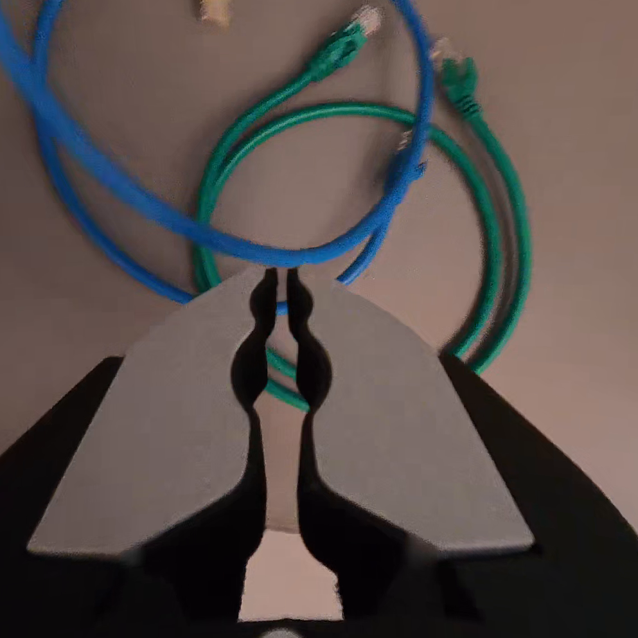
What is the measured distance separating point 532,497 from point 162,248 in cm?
20.3

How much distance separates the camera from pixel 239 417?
8.3 centimetres

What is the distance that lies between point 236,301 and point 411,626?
0.237 feet

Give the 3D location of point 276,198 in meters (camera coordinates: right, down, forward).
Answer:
(-0.022, -0.059, 0.246)

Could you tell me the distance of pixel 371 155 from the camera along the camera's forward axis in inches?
9.92

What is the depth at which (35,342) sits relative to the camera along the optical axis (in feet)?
0.76

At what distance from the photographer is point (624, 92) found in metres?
0.27

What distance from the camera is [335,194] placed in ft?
0.82

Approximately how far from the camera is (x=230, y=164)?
0.23 metres

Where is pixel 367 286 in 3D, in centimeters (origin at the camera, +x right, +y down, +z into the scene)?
(2.2, -1.7, 25.7)

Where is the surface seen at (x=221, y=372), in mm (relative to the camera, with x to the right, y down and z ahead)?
(-18, 9, 92)

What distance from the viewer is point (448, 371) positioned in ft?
0.31

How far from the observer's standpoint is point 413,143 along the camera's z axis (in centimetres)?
23.3

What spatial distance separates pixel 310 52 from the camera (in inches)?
9.54
